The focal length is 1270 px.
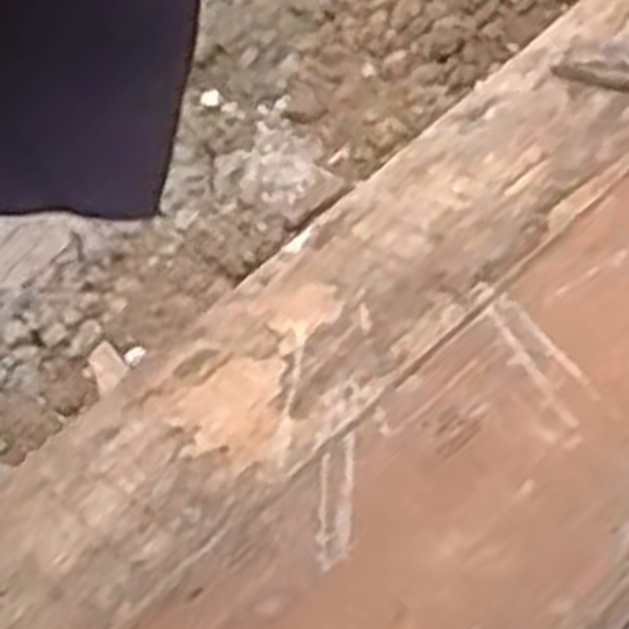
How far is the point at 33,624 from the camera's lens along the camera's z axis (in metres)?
0.678

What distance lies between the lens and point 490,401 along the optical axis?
66.1 cm

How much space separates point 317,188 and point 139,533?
501 mm

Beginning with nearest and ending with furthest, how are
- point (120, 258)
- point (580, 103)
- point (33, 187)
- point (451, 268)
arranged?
point (33, 187), point (451, 268), point (580, 103), point (120, 258)

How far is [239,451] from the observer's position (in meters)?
0.712

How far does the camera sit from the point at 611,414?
0.617 m

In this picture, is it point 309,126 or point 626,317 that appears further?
point 309,126

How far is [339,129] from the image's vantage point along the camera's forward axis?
1.169 meters

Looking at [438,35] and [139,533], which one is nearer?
[139,533]

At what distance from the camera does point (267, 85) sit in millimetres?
1204

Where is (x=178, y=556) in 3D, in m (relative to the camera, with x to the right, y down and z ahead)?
(-0.072, 0.128, 0.667)

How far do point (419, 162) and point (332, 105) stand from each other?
1.122 ft

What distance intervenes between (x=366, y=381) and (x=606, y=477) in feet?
0.542

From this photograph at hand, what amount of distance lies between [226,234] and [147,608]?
19.05 inches

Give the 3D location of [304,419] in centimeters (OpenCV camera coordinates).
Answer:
(-0.6, 5.9, 71.0)

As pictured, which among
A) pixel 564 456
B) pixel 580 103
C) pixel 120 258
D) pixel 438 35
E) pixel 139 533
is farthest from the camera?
pixel 438 35

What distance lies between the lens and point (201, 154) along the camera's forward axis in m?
1.134

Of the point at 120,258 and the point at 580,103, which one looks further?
the point at 120,258

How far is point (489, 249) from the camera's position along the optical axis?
76.2 cm

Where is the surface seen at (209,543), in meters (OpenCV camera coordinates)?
(-0.055, 0.121, 0.666)

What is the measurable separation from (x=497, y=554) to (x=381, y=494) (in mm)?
83

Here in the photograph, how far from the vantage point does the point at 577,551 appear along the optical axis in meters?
0.564

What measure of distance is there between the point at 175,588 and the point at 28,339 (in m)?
0.424
